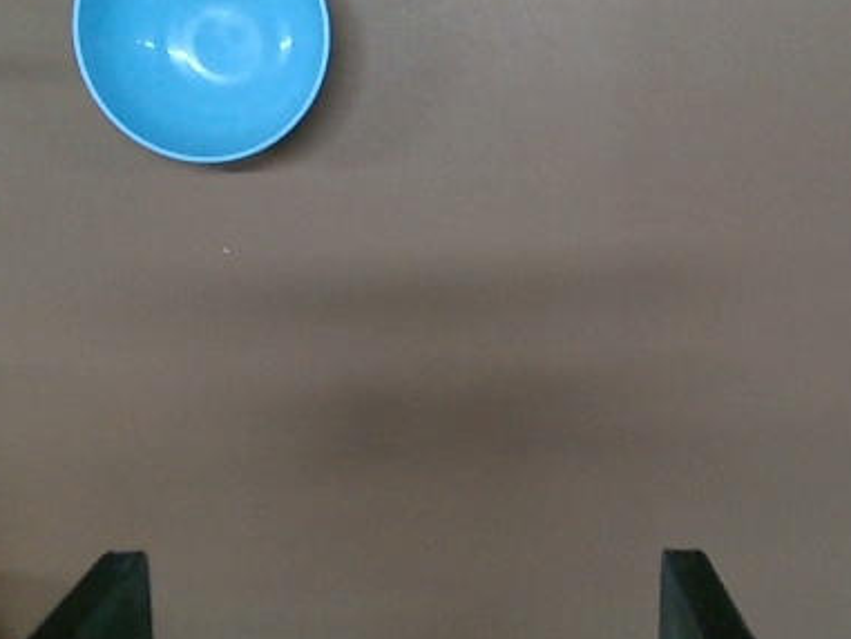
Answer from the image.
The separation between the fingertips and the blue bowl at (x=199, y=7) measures 0.399 metres.
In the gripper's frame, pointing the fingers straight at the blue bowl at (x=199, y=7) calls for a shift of 0.138 metres left and 0.165 metres up.
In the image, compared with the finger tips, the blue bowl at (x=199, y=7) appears higher.
